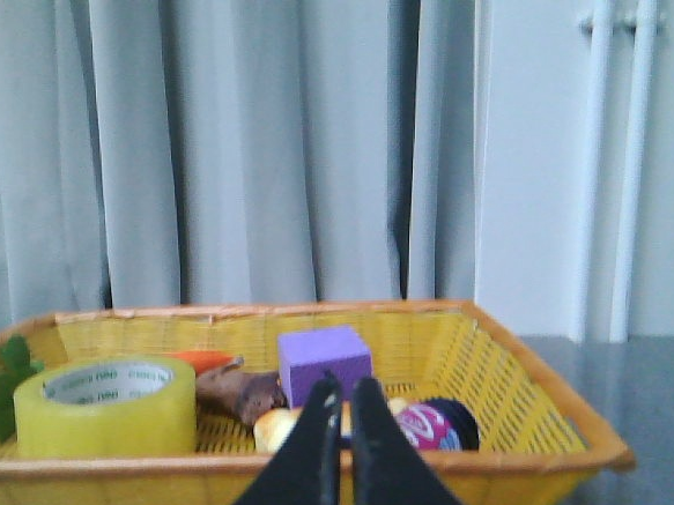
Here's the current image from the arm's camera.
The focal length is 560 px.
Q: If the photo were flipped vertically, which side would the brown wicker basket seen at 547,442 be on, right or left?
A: right
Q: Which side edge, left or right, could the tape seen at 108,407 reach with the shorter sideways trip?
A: left
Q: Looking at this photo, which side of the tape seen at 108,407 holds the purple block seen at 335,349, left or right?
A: right
